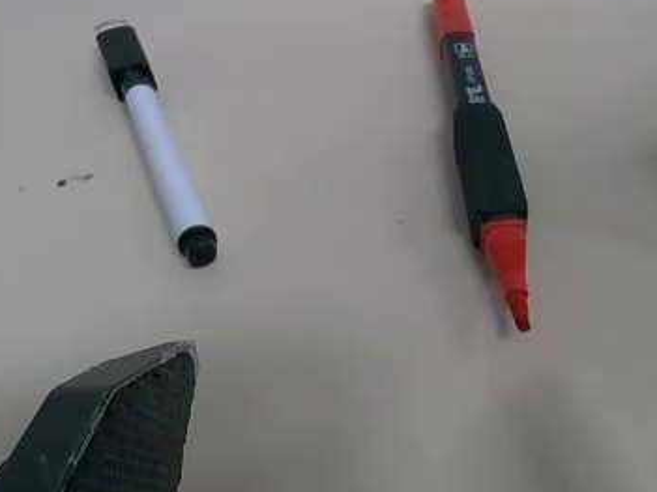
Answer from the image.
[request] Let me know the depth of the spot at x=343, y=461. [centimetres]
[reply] 12.3
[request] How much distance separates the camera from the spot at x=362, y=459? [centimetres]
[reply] 12.3
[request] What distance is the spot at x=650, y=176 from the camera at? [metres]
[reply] 0.169
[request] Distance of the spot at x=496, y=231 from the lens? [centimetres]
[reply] 15.5
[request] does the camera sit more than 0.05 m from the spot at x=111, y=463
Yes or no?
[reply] yes
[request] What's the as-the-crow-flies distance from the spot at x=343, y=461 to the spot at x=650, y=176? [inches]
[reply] 4.0
